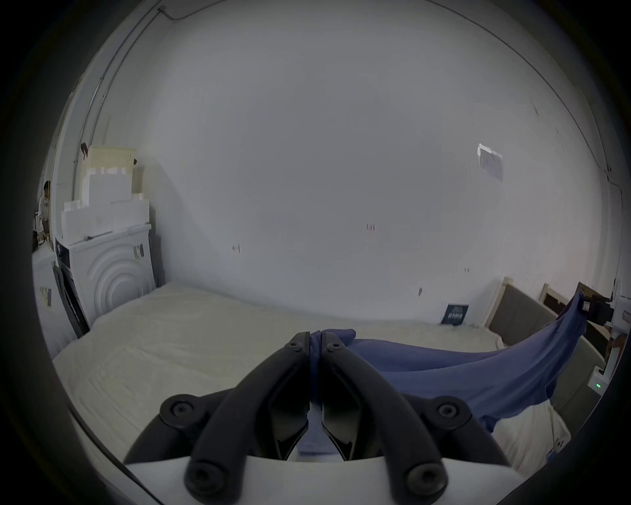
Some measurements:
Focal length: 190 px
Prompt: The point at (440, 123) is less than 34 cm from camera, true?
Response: No.

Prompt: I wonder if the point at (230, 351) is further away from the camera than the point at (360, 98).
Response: No.

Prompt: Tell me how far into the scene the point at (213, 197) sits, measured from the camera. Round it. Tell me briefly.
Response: About 86 cm from the camera.

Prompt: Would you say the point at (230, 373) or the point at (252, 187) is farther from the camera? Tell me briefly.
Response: The point at (252, 187), I'd say.

